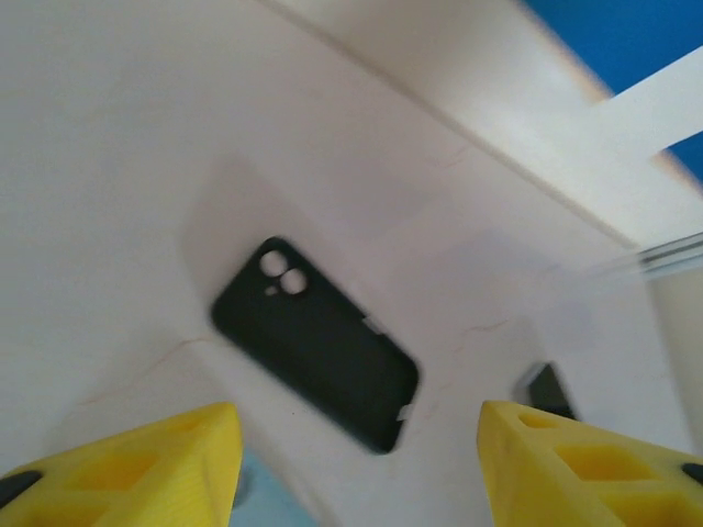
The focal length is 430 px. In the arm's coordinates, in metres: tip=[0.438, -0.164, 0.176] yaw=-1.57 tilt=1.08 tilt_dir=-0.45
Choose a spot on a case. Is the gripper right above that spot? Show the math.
Case: pixel (313, 343)
Going straight down, the gripper lands at: (152, 456)
Error right in the image ≈ 0.084 m
Error up in the image ≈ 0.069 m
Image right, in the arm's axes = (cos(yaw), sin(yaw)) = (cos(-1.57), sin(-1.57)) = (0.001, -1.000)
Image up, in the arm's axes = (-sin(yaw), cos(yaw)) = (1.000, 0.001)
Move = error right × image right + error up × image up = 0.084 × (0.001, -1.000) + 0.069 × (1.000, 0.001) = (0.069, -0.084) m
New position = tip + move = (0.438, -0.164) + (0.069, -0.084) = (0.507, -0.248) m
Distance to move = √(0.069² + (-0.084)²) = 0.109 m
Lined up (within 0.02 m)? 0.109 ≥ 0.02, so no
